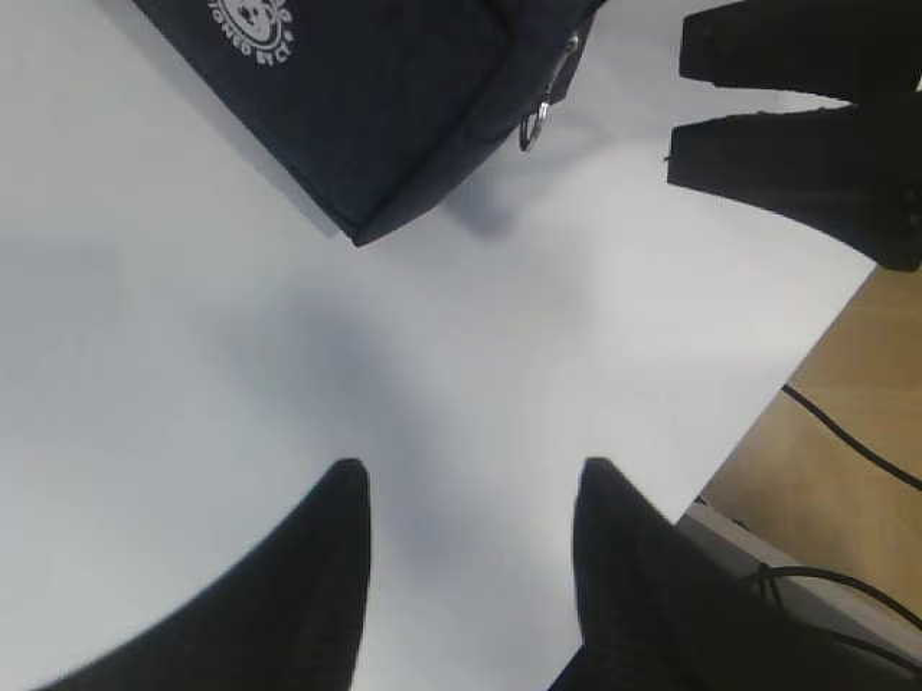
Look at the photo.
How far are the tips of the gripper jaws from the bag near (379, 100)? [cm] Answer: 12.5 cm away.
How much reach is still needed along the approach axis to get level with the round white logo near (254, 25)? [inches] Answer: About 4.9 in along the axis.
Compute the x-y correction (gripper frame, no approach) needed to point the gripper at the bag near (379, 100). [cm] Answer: Move the gripper 2.6 cm left and 6.3 cm up.
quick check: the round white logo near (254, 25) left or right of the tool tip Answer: From what I can see, left.
